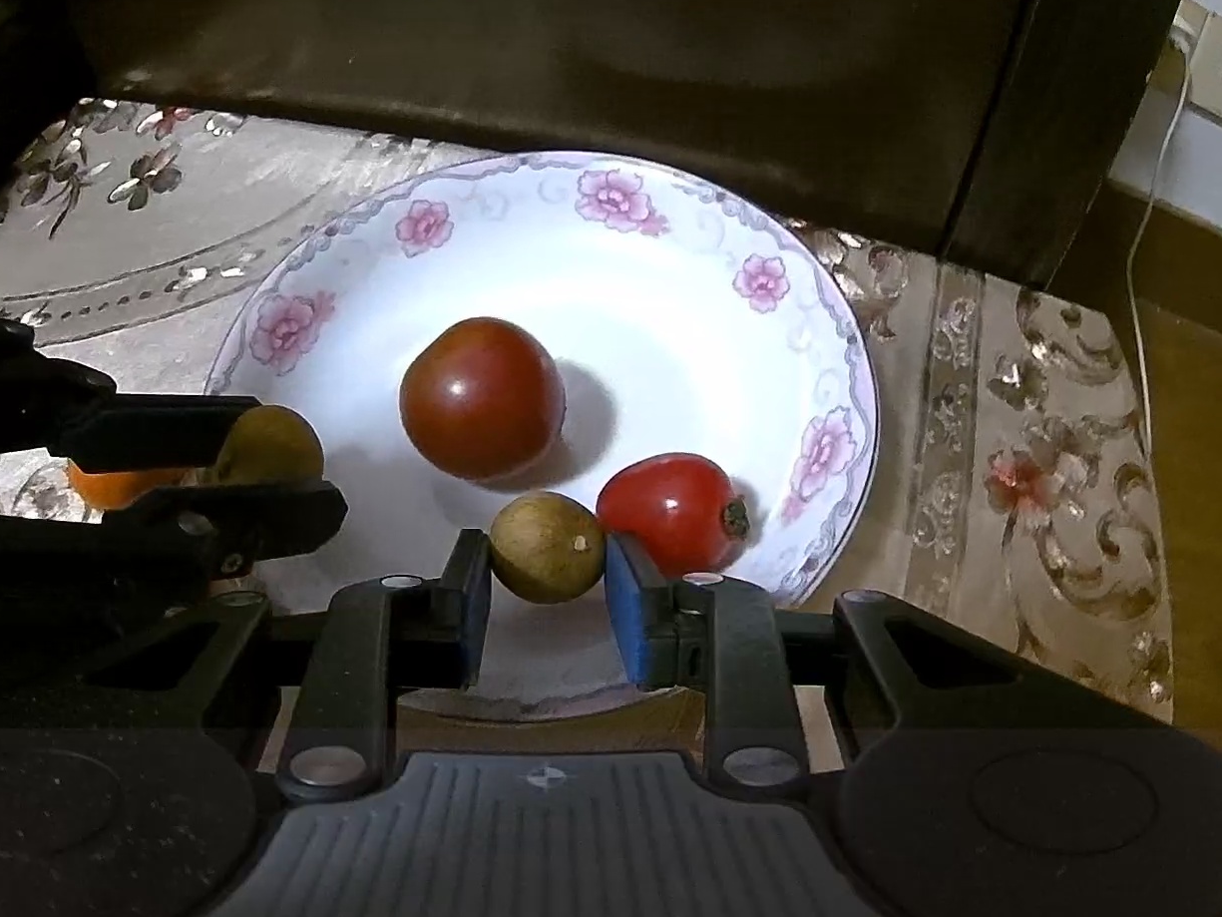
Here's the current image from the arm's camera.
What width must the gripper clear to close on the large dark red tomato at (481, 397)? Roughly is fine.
4 cm
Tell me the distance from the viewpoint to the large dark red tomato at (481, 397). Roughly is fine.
18 cm
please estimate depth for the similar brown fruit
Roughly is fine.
14 cm
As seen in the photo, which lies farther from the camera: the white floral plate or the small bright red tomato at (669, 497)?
the white floral plate
